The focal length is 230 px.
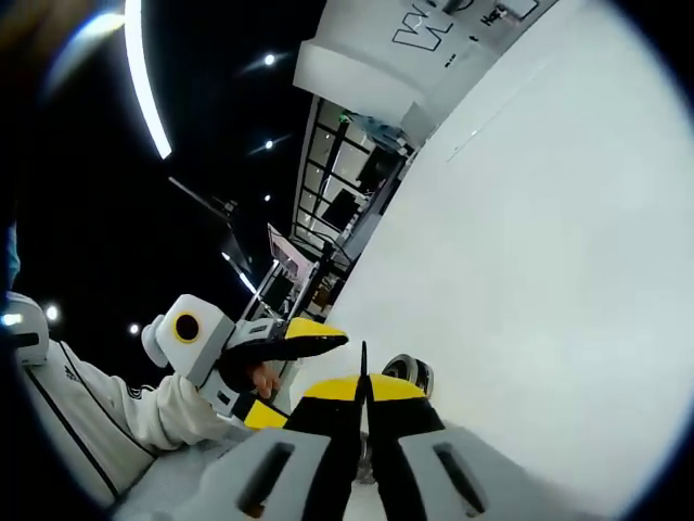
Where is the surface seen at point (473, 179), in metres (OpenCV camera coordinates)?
(0.143, -0.109, 0.247)

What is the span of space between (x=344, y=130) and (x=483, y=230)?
3923 millimetres

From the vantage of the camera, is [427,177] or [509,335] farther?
[427,177]

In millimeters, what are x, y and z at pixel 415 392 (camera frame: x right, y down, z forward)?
(24, 52, 83)

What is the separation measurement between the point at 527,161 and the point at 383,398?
0.21m

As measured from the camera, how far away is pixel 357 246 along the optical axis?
265.4cm

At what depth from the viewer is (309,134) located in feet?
11.51

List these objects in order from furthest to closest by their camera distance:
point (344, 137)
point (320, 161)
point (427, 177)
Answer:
point (320, 161)
point (344, 137)
point (427, 177)

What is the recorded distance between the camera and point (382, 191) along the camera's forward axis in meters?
2.24

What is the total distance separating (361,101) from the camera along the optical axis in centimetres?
210.8

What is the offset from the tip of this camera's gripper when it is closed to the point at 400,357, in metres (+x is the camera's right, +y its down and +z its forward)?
(0.025, 0.002, 0.025)

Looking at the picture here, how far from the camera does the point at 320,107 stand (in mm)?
3108

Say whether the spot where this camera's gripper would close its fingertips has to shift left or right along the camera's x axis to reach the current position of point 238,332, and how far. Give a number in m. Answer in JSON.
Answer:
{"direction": "left", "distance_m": 0.121}

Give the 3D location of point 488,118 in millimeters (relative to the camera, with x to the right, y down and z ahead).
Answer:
(226, -258, 292)

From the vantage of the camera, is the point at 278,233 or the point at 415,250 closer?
the point at 415,250

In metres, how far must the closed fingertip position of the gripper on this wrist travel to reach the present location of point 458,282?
0.10

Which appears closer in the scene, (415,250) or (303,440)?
(303,440)

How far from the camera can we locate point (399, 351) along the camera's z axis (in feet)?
0.64

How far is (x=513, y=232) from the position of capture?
13.3 centimetres

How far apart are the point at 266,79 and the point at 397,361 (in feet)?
11.05

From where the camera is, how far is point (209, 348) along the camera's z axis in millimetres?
163

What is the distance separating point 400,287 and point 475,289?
0.14 metres

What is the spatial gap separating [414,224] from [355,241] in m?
2.20

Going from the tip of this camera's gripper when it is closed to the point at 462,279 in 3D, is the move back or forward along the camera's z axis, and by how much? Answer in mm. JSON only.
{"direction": "forward", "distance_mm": 43}

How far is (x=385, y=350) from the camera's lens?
0.22 m

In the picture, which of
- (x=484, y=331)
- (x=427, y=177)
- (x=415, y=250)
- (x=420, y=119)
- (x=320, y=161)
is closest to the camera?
(x=484, y=331)

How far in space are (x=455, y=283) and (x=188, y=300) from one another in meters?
0.23
